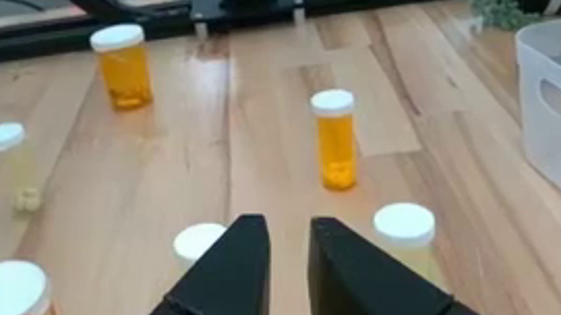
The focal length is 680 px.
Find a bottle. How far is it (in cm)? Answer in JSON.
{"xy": [3, 139], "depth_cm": 43.5}
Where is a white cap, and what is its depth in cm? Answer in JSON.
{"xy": [3, 295], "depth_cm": 28.1}
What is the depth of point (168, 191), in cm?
46.2
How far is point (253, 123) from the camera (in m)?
0.536
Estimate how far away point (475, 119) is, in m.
0.489
